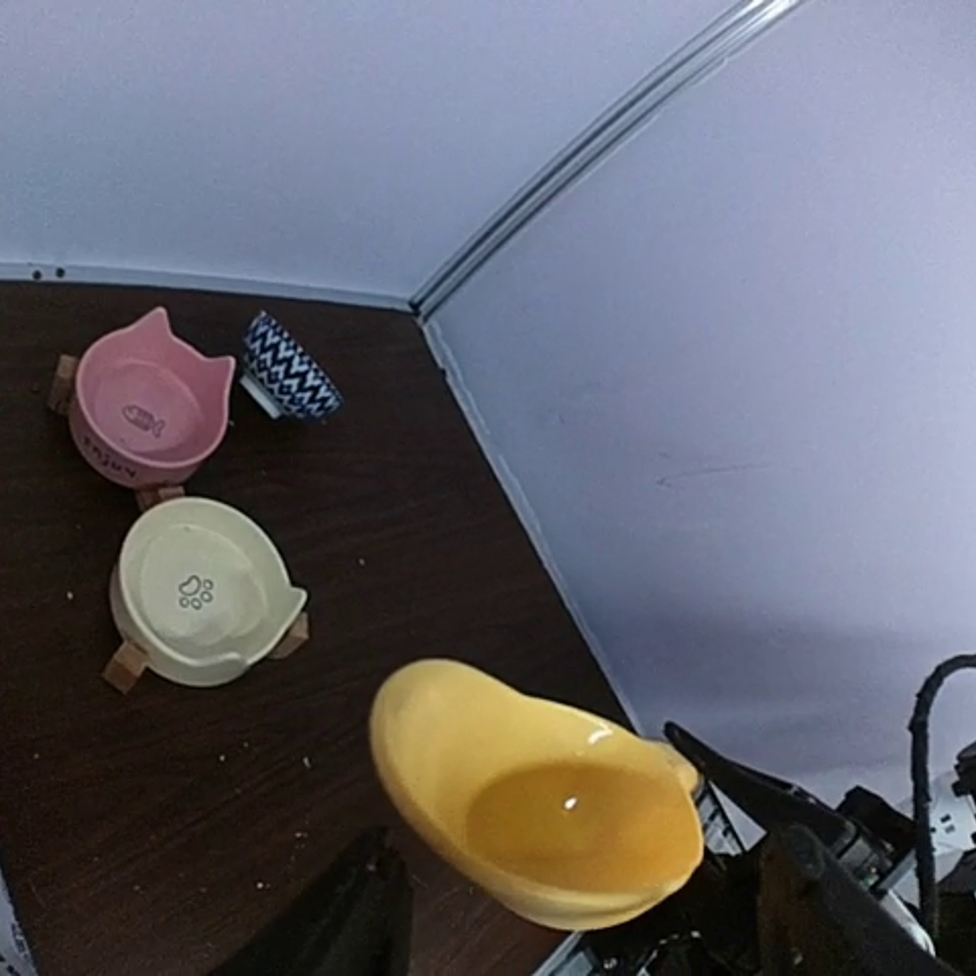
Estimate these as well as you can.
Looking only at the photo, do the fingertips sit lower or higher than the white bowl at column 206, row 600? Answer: Lower
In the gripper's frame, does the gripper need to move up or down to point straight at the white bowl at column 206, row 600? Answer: Down
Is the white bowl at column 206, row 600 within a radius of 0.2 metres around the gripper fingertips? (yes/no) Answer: No
